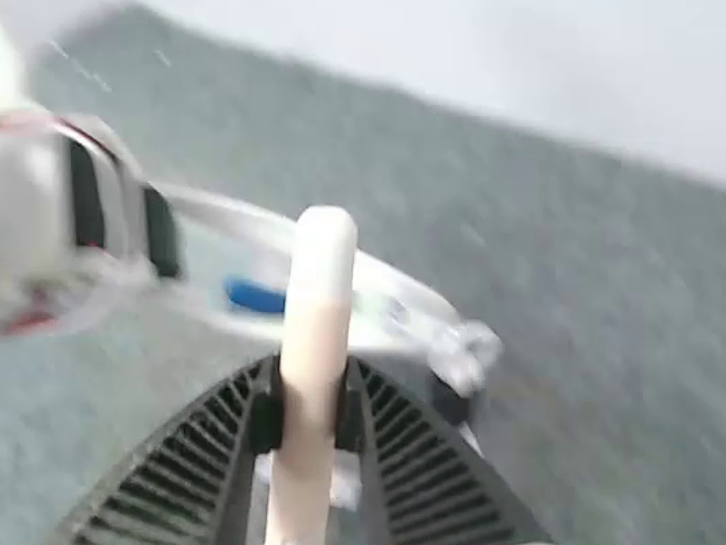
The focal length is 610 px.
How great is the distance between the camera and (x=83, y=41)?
76.0 centimetres

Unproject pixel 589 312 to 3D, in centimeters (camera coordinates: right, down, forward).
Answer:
(15.6, 2.8, 42.9)

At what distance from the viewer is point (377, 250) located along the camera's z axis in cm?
48.9

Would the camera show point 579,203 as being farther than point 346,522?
Yes

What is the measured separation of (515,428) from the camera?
382 mm

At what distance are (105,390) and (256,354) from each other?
0.358 feet

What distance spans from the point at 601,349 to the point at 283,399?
1.089 feet

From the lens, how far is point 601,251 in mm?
460

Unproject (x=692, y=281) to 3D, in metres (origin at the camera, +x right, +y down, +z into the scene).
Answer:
(0.230, 0.006, 0.435)

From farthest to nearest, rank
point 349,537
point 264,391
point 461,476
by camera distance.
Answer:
1. point 349,537
2. point 264,391
3. point 461,476

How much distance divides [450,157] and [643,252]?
180mm

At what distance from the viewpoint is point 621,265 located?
17.75 inches

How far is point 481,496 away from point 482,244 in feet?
1.306

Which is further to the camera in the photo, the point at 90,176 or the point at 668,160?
the point at 668,160

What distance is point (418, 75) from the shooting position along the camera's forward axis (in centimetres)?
54.1

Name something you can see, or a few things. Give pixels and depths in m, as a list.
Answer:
- marker [312,311]: 0.122 m

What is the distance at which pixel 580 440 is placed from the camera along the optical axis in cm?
37.4

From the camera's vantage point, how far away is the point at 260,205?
0.538 meters
